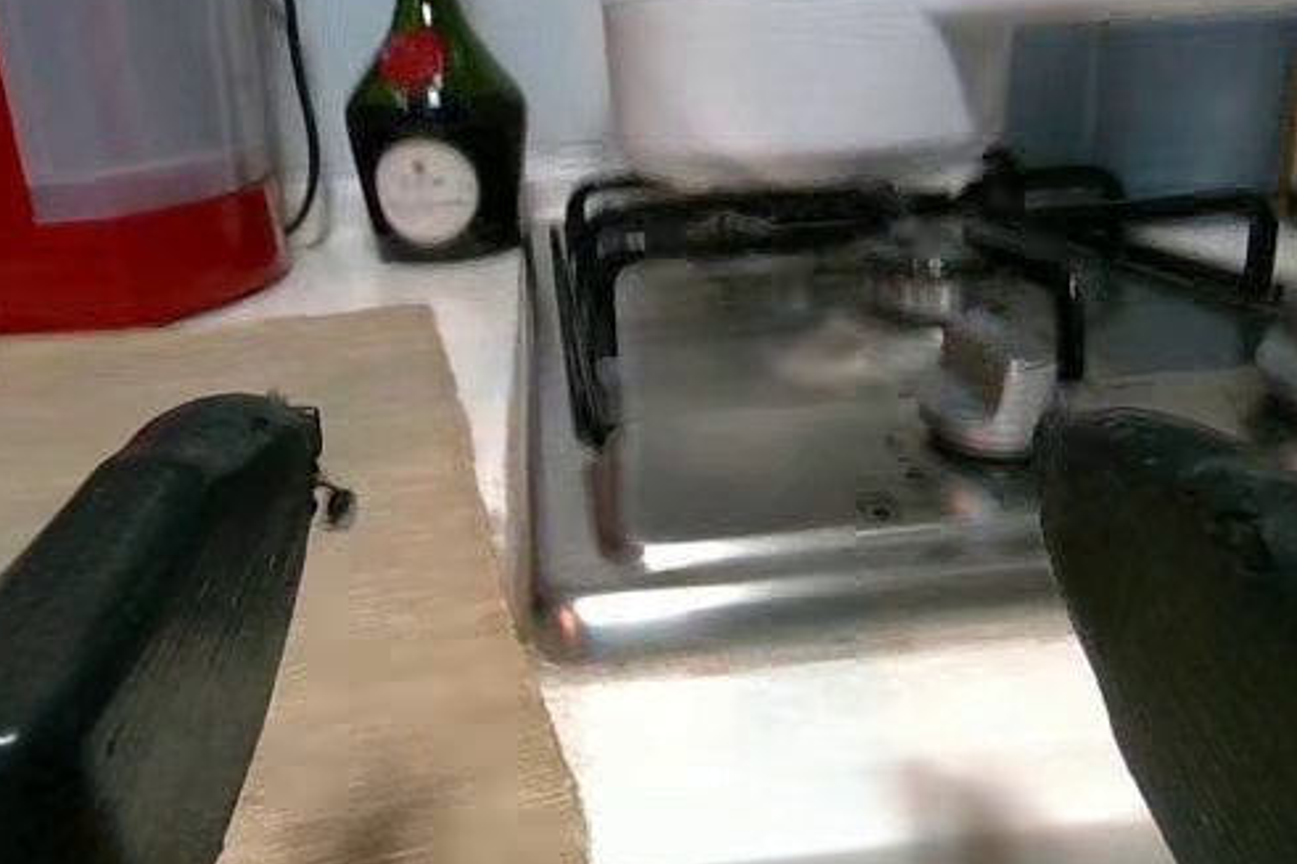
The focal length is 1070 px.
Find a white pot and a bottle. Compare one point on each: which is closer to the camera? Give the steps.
White pot: at (775, 72), depth ≈ 42.1 cm
Bottle: at (434, 117), depth ≈ 53.6 cm
Depths: 42.1 < 53.6
Answer: white pot
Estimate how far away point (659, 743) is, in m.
0.160
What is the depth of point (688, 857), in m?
0.144
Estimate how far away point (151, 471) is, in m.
0.074
